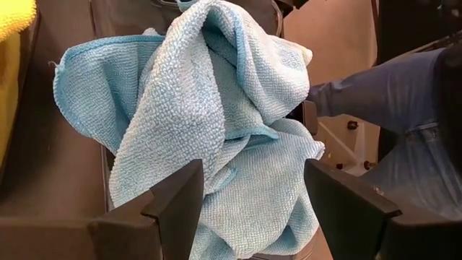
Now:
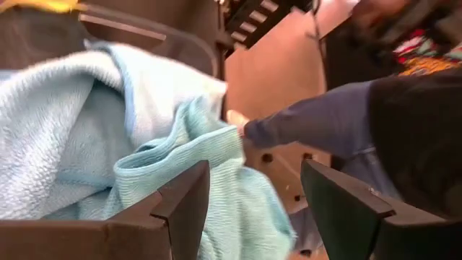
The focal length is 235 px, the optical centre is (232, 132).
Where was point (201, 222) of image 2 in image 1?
on the gripper
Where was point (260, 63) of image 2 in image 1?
[304, 25]
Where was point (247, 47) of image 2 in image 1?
[298, 5]
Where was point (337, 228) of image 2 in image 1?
on the gripper
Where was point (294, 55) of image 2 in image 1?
[341, 13]
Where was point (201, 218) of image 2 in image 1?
on the gripper
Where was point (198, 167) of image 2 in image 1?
on the gripper
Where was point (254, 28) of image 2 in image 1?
out of view
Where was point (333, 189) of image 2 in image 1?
on the gripper
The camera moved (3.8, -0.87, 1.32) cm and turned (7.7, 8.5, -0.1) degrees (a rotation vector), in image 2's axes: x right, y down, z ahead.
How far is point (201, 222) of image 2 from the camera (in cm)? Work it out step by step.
Match in image 1: it moves with the camera, so can't triangulate
Depth ≈ 9.2 cm
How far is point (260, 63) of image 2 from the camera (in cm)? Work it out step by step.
Match in image 1: (304, 25)
Lens distortion: small
With the camera's turn undone = (304, 25) rotated by (-7.7, -8.5, 0.1) degrees = (265, 64)
Parallax in x = 265 − 260 = 5 px, too small to triangulate
Depth ≈ 177.2 cm
